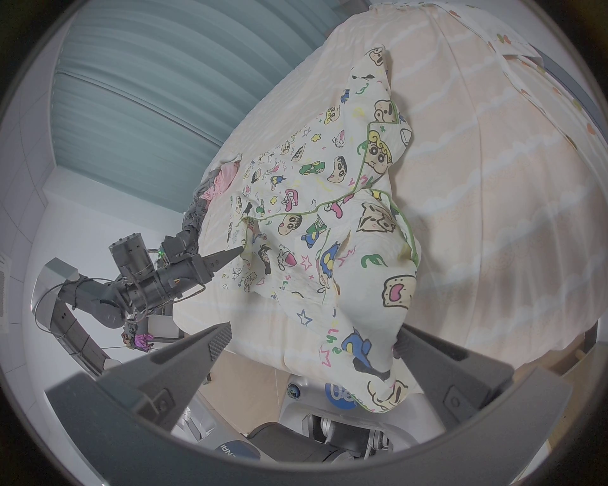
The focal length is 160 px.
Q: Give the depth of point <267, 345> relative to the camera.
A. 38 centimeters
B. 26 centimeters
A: B
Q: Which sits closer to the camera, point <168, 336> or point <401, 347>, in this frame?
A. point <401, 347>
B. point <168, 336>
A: A
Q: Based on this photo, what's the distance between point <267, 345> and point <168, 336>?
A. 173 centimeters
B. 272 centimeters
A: B
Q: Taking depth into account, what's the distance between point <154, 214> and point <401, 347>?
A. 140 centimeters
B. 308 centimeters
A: B
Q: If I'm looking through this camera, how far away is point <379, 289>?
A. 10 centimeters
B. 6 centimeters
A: A
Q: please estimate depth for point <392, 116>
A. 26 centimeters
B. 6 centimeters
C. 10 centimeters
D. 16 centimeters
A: D
